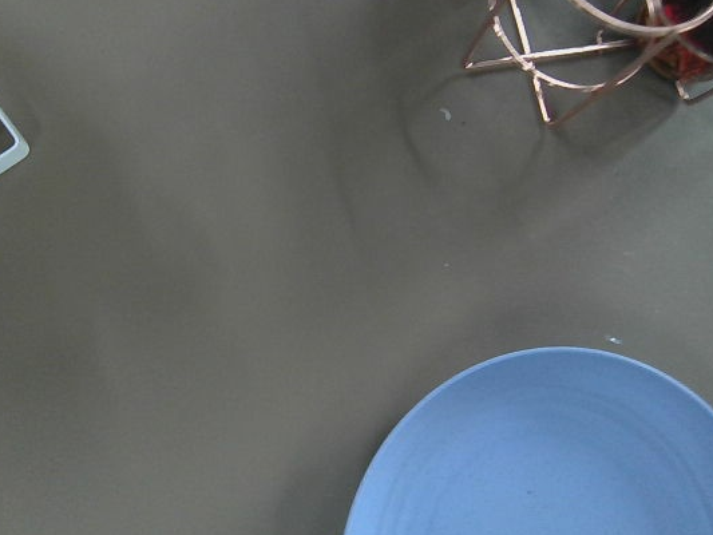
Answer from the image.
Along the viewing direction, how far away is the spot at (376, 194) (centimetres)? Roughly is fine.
34 centimeters
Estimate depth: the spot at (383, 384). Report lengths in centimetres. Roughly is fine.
33 centimeters
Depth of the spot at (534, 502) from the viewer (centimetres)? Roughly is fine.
33 centimeters
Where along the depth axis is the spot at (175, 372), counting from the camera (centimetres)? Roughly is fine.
32 centimeters
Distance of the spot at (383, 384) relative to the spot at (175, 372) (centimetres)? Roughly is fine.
11 centimeters
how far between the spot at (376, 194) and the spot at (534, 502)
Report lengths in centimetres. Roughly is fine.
18 centimeters
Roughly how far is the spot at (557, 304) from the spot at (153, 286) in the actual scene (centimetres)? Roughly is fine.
22 centimeters
